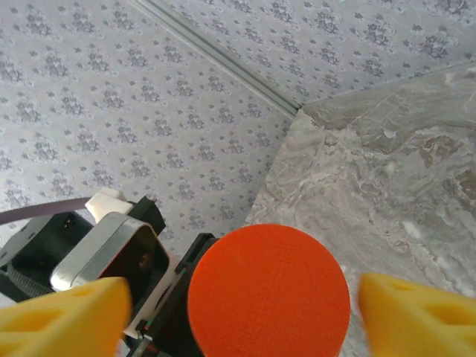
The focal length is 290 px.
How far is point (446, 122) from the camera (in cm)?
40.6
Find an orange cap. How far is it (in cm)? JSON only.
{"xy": [268, 291], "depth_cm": 9.0}
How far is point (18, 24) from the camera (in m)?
0.602
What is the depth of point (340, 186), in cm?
52.6
